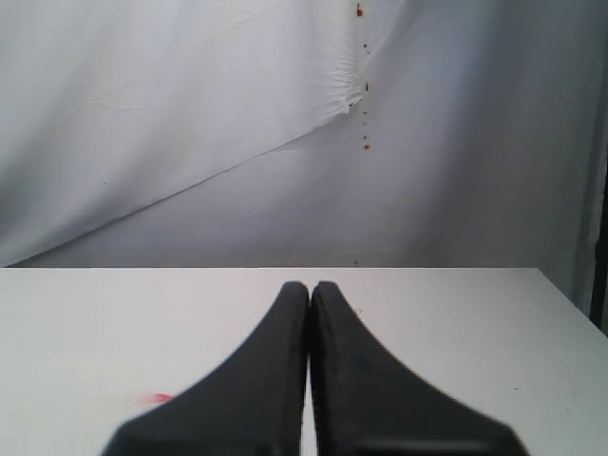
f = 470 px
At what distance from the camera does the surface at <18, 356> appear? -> 0.51 m.
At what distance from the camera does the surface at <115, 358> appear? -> 0.50 m.
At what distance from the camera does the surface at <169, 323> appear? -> 0.57 m.
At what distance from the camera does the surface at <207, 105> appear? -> 0.71 m.
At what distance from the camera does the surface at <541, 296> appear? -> 0.61 m.
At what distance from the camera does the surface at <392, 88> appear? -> 0.70 m.
